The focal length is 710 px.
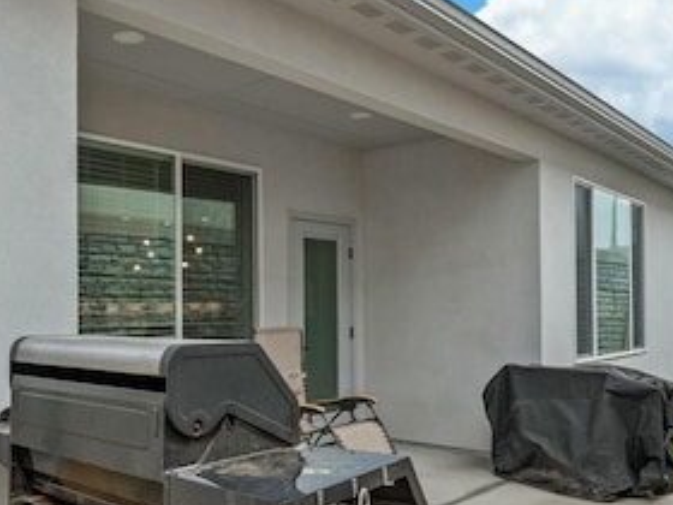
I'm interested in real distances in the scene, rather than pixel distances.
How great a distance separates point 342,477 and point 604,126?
222 inches

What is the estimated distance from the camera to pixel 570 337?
6.62m

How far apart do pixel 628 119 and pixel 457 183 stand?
5.11ft

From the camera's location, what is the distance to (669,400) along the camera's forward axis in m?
5.37

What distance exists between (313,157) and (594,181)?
284 cm

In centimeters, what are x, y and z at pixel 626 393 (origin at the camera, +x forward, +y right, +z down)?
(524, 191, 96)

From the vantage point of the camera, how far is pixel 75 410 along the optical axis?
1.78m

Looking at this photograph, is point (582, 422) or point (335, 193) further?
point (335, 193)

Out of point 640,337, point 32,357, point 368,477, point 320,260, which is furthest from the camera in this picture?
point 640,337

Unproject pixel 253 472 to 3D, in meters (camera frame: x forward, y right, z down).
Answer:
(1.62, -0.19, 0.51)

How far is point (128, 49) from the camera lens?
4047 millimetres

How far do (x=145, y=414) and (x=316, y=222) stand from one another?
5036 mm

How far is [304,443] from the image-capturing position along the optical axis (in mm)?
2047

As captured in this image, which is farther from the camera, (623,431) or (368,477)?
(623,431)

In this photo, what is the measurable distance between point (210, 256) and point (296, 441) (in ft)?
11.8

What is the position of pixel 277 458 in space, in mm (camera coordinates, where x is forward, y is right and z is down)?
(1764, -151, 514)

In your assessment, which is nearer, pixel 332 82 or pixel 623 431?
pixel 332 82

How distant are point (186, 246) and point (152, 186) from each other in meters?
0.51

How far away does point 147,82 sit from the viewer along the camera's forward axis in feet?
15.3

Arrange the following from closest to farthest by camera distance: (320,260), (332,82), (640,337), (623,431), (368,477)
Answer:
(368,477) < (332,82) < (623,431) < (320,260) < (640,337)

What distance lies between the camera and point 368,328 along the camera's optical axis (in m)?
7.03

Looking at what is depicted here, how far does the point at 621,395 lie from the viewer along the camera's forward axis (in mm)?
5252

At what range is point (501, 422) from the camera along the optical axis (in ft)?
18.7
